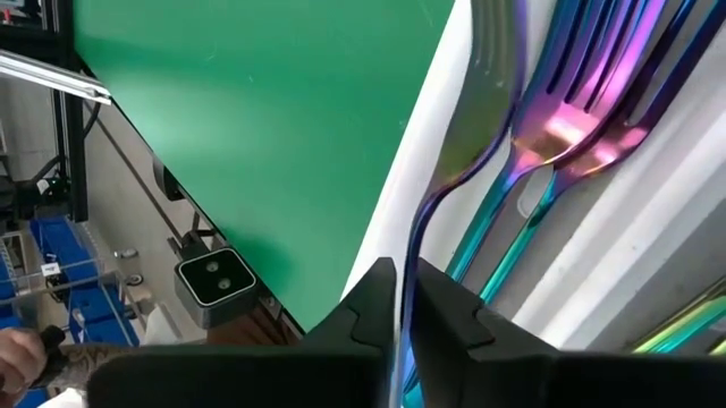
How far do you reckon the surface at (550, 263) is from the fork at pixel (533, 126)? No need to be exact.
Close to 5 centimetres.

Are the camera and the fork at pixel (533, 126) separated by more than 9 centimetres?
Yes

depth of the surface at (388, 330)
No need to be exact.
Its depth is about 6 centimetres.

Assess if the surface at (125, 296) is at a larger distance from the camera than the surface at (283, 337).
Yes

